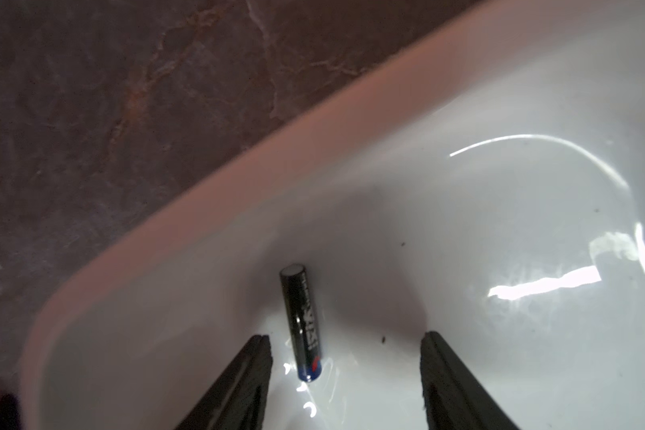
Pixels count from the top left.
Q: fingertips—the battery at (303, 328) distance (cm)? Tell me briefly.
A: Right now, the battery at (303, 328) is 1.7 centimetres from the gripper tips.
